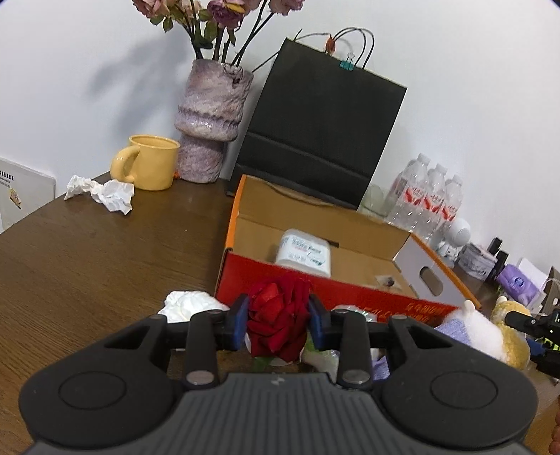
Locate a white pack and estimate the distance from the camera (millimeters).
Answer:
(304, 251), 305 millimeters

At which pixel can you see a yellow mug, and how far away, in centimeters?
(149, 167), 39.1 centimeters

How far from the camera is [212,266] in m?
0.297

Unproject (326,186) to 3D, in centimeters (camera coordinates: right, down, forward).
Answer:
(9.0, -7.9, 50.9)

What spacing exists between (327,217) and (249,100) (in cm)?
31.2

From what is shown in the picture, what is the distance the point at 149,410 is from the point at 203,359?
0.025m

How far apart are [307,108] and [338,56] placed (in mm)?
189

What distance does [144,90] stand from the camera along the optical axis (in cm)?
52.6

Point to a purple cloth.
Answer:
[454, 329]

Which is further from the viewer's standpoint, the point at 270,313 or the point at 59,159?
the point at 59,159

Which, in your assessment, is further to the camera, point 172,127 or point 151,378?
point 172,127

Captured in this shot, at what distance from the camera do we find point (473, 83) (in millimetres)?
494

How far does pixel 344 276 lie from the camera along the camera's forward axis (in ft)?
1.242

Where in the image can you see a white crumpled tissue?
(190, 304)

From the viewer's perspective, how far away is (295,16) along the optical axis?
45.9cm

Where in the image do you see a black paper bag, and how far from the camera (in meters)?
(316,132), 0.472 meters

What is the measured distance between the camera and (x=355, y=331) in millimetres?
84

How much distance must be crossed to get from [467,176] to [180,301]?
762mm

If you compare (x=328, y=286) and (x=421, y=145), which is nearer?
(x=328, y=286)

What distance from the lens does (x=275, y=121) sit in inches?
18.28

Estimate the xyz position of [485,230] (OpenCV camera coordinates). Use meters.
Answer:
(0.667, 0.006, 0.671)

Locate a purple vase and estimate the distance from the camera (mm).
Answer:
[209,121], 449 mm

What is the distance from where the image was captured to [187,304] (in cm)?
19.3
